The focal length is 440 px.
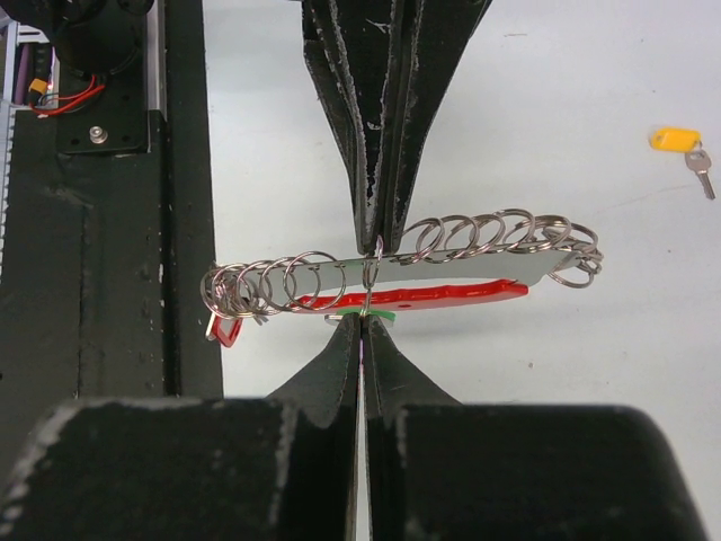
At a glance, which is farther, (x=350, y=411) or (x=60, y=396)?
(x=60, y=396)

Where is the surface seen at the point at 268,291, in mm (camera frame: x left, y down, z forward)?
(37, 7, 169)

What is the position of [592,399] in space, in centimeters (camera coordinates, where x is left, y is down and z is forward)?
(-18.8, 10.5, 36.3)

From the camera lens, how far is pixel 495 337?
369mm

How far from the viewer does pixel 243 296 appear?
0.558 feet

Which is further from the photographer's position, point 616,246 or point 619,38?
point 619,38

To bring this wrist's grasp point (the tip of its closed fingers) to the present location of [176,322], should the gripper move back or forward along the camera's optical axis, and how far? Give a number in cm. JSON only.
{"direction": "forward", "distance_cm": 20.1}

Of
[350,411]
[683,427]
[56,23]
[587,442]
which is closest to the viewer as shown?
[587,442]

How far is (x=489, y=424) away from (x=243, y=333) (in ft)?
1.103

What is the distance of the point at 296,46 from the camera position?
1.399 feet

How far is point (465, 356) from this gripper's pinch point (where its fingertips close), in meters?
0.234

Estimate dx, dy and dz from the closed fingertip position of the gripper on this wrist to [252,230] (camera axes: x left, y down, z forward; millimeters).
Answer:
(94, -53, 224)

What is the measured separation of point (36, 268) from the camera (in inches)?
13.44

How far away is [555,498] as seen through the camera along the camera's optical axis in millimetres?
30

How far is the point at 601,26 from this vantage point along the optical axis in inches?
18.55

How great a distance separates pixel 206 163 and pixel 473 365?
288 millimetres

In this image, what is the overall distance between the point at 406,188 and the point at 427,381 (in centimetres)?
6.3

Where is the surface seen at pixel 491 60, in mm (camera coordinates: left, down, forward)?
(-128, -216, 444)

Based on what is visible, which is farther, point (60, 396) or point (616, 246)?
point (616, 246)

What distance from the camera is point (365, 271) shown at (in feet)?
0.495

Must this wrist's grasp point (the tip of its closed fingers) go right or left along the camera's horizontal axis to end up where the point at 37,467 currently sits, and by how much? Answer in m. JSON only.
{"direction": "left", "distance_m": 0.023}

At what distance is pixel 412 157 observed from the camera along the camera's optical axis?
0.126 meters

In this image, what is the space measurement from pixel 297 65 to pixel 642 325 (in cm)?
39.7

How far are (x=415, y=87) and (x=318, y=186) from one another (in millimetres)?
283

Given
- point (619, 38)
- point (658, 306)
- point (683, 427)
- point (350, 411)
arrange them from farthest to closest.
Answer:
point (619, 38) > point (658, 306) > point (683, 427) > point (350, 411)

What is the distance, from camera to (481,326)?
37.0cm

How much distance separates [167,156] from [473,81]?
30.0cm
